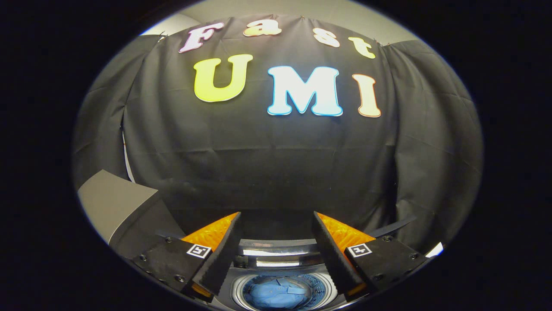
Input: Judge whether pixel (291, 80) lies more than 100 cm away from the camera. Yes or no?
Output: No.
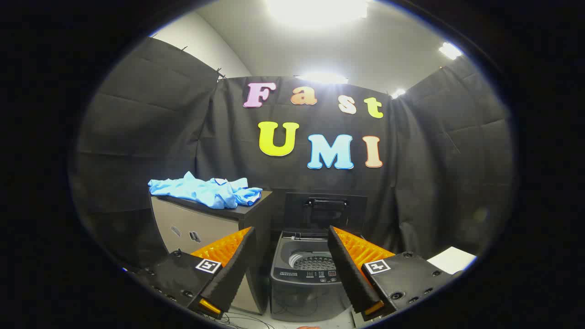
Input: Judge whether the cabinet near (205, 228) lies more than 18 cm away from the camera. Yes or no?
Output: Yes.
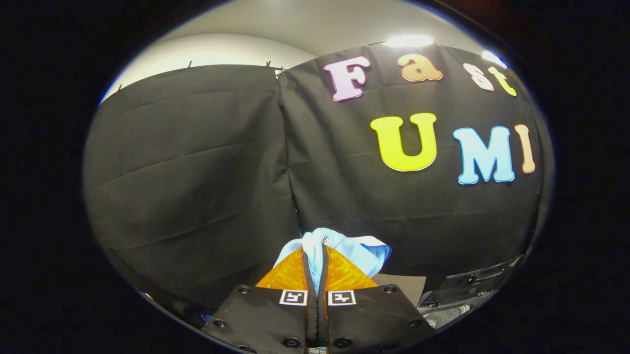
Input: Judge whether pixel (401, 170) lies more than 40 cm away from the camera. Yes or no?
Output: Yes.
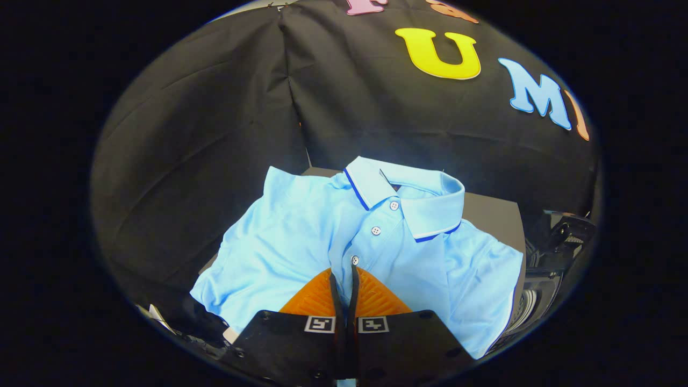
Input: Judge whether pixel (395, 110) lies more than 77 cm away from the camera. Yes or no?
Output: No.
